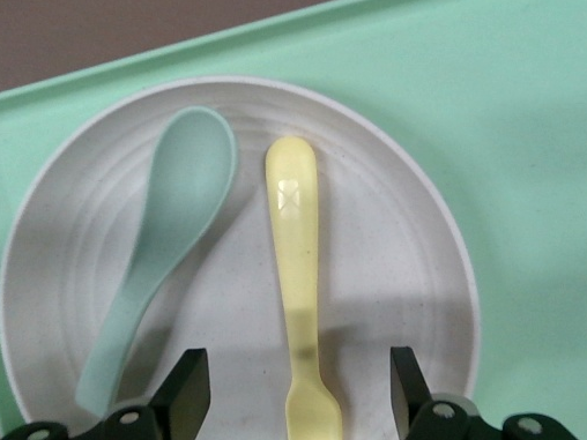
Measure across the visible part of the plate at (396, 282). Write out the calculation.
Physical size: about 19.4 cm
Edge pixels: (0, 277), (473, 277)
Size in pixels = 473 - 0 = 473 px
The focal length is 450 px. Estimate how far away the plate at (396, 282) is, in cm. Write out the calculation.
Distance from the camera = focal length * physical size / size in pixels = 450 * 19.4 / 473 = 18.5 cm
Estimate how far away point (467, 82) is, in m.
0.188
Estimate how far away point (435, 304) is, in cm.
19.1
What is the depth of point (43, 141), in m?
0.210
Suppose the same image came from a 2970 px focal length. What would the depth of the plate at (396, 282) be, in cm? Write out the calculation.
Distance from the camera = focal length * physical size / size in pixels = 2970 * 19.4 / 473 = 121.8 cm
